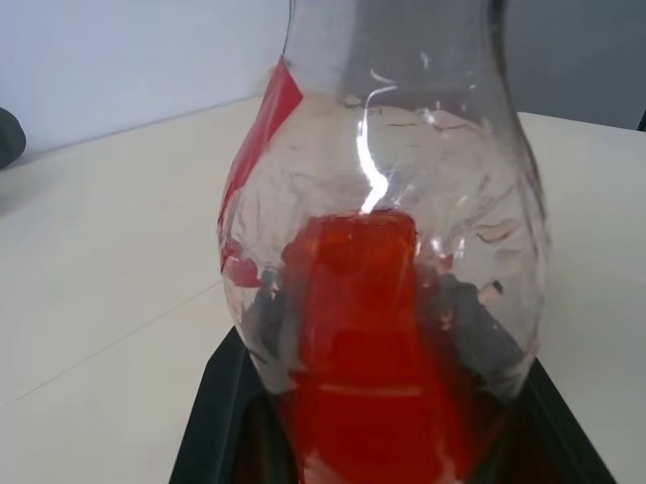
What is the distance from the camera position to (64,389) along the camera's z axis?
211 mm

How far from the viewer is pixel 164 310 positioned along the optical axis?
0.259 metres

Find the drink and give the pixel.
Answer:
(364,372)

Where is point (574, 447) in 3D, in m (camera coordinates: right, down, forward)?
(0.038, 0.031, 0.060)

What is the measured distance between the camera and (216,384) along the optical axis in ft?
0.215

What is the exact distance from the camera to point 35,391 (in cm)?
21.1

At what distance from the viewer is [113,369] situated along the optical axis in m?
0.221

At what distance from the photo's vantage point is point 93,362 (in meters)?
0.225

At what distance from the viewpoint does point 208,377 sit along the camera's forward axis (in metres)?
0.068

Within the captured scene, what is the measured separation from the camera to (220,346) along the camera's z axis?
7.5 cm

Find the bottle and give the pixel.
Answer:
(390, 262)
